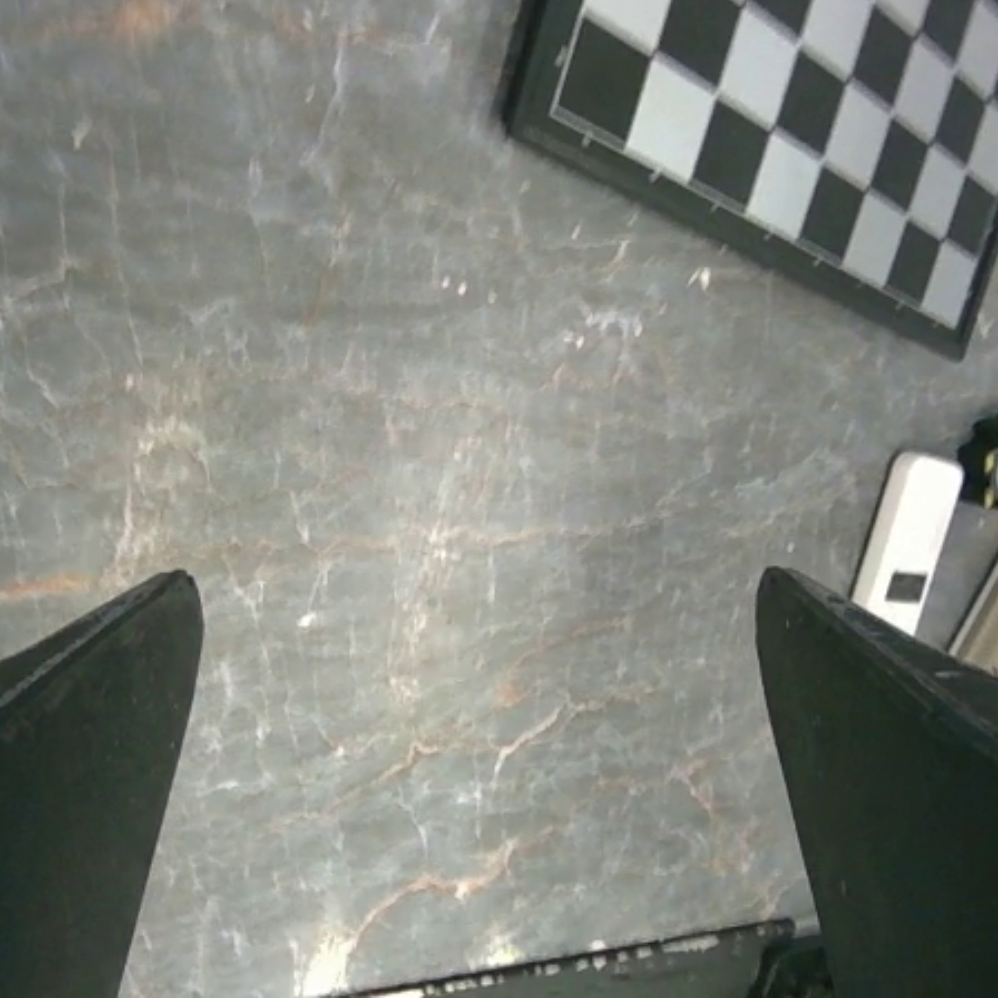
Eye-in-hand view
Give the horizontal offset in the image from the fingertips to the chessboard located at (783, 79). (Unit: inches) Round it. Return JSON. Positive means right.
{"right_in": 5}
i need the depth for the chessboard
(Unit: inches) Round it. Return JSON.
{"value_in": 15}
